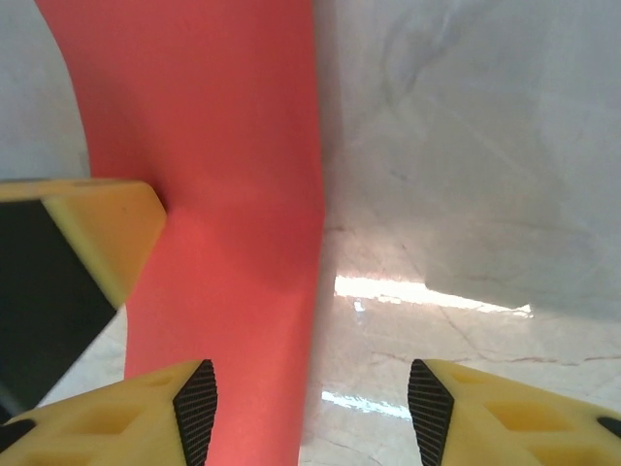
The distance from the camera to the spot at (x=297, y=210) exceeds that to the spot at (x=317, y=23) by 0.8 inches.
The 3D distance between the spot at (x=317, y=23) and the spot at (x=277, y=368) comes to 4.5 inches.
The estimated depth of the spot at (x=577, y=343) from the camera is 4.0 inches.
